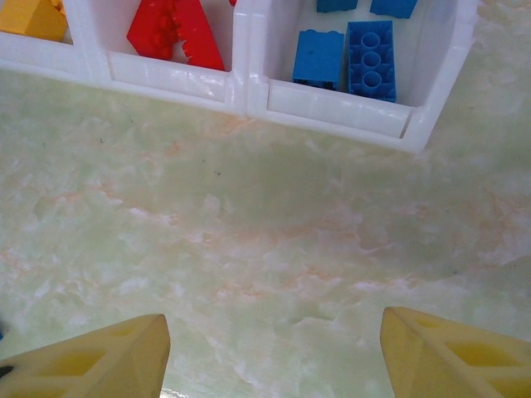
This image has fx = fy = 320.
Q1. Which way should you move, and how far in each direction, so you point directly at the blue brick at (319, 49)?
(1) left 34 mm, down 73 mm (2) right 34 mm, up 73 mm (3) right 34 mm, down 73 mm (4) left 34 mm, up 73 mm
A1. (2) right 34 mm, up 73 mm

Q2. How far to the side of the end effector does the red lego at (200, 47) lie?
(1) right 52 mm (2) left 52 mm
A2. (2) left 52 mm

Q3. Give me the depth of the red lego at (200, 47).
(1) 170 mm (2) 238 mm (3) 121 mm (4) 86 mm
A3. (2) 238 mm

Q4. How far forward is the blue brick at (319, 49), measured from the fingertips along where the gripper points?
(1) 178 mm (2) 109 mm
A4. (1) 178 mm

